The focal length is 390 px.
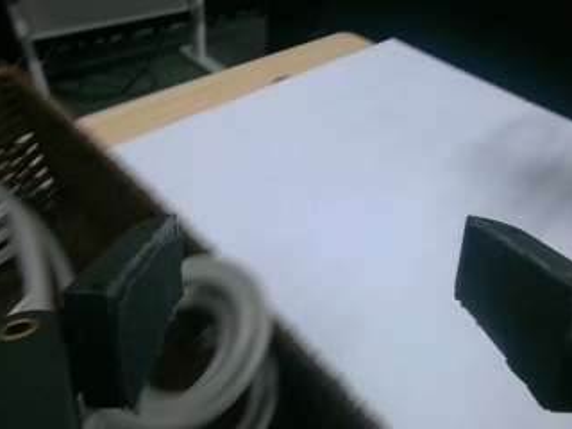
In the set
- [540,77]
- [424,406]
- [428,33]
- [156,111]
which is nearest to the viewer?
[424,406]

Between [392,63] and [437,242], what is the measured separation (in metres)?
0.371

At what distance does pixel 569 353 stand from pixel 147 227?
3.40 inches

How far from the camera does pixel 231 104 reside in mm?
492

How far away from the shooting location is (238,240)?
344mm

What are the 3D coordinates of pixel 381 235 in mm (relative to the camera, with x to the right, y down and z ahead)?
(91, 20, 369)

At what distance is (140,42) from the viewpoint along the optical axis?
1980 millimetres

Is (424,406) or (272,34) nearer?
(424,406)

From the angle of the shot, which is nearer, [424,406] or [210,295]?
[210,295]

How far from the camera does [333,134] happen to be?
47.2 centimetres

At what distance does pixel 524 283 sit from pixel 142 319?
0.075 meters

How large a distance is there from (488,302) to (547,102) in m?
0.765

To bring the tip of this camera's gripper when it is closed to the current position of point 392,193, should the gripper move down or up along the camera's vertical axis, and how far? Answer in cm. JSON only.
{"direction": "up", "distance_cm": 2.9}

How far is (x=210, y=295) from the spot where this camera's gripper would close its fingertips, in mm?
84

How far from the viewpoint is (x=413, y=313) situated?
31.4 cm

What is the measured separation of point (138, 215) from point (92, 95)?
1.667 m

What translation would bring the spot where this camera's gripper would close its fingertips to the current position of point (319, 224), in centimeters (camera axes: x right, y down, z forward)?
(2.2, 0.2, 25.5)

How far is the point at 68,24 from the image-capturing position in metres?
1.514

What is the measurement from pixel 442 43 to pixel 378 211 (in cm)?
62.9

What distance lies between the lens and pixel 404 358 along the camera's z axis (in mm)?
287

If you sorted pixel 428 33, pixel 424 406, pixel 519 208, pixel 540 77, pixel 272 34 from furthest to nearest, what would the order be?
pixel 272 34 → pixel 428 33 → pixel 540 77 → pixel 519 208 → pixel 424 406

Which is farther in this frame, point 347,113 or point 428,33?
point 428,33

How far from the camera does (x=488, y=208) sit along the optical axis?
1.359ft

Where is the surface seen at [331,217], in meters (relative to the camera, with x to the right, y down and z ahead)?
(0.044, 0.003, 0.377)

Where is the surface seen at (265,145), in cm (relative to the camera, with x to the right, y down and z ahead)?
(-2.3, -7.8, 44.1)

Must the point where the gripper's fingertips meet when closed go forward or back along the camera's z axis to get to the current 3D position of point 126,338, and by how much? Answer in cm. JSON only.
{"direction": "back", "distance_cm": 4.6}

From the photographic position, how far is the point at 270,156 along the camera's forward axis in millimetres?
429
